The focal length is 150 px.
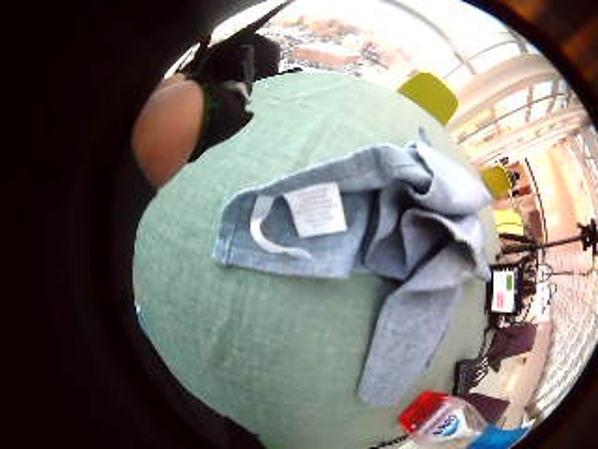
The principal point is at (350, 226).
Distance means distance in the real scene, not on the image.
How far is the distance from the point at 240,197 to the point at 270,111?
0.166 metres

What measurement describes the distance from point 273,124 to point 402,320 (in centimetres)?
26.7

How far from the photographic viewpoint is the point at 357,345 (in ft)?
0.373

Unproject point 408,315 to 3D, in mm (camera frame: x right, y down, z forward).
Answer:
(52, 80, 117)

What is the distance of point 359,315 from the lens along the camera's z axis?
0.409ft

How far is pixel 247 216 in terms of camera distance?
4.12 inches

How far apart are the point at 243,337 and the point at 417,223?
18.8 centimetres

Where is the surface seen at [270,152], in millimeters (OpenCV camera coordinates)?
(-88, -81, 140)

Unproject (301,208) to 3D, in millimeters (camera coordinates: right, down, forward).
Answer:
(-35, -13, 106)

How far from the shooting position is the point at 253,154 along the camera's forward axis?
13.3 centimetres

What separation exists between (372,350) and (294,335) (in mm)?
71

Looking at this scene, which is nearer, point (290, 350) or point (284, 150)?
point (290, 350)

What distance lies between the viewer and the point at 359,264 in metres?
0.132

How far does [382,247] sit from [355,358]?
0.362 feet

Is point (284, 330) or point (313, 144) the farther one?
point (313, 144)

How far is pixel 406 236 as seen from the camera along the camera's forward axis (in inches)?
5.14

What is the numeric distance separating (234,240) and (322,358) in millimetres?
127

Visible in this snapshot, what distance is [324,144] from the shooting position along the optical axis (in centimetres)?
16.8

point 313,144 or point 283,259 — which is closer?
point 283,259

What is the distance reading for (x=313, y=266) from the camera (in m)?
0.108

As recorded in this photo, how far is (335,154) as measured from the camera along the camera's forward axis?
16.8 centimetres
